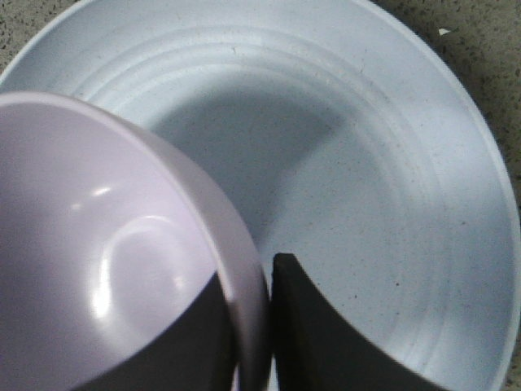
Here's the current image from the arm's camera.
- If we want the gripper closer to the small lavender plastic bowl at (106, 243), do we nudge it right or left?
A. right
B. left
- B.
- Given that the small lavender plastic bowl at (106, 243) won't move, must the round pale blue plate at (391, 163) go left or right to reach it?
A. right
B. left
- B.
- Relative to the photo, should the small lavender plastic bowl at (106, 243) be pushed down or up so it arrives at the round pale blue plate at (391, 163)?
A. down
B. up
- B.
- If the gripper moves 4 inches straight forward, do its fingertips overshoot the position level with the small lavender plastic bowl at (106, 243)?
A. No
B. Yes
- B.
